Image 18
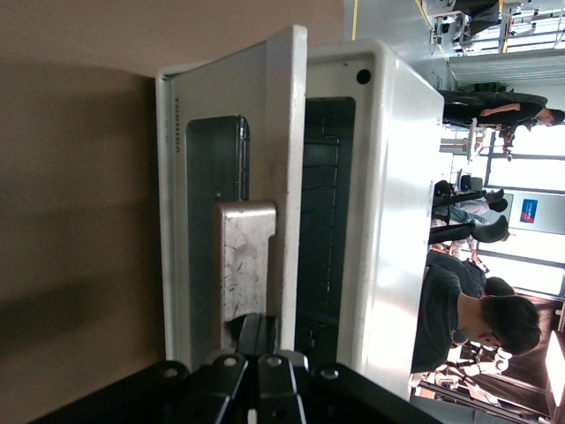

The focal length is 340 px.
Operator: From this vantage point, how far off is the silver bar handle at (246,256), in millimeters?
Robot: About 146 mm
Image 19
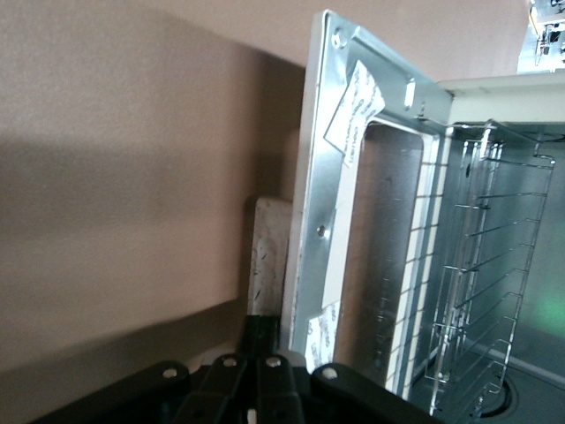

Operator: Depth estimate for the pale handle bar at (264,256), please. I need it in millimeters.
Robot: About 159 mm
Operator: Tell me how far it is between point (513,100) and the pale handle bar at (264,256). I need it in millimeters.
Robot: About 187 mm
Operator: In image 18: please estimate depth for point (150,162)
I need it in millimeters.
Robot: About 301 mm
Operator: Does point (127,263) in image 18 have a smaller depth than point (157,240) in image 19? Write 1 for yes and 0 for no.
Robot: 0
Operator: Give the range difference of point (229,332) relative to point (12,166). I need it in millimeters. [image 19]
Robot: About 80 mm
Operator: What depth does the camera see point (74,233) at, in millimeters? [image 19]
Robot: About 117 mm
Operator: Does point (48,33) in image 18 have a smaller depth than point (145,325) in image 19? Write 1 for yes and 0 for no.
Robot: 0
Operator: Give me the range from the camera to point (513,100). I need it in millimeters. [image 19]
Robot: About 213 mm
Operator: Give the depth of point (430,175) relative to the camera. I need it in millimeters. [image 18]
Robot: About 314 mm
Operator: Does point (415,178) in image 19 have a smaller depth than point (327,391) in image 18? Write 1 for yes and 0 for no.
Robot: 0
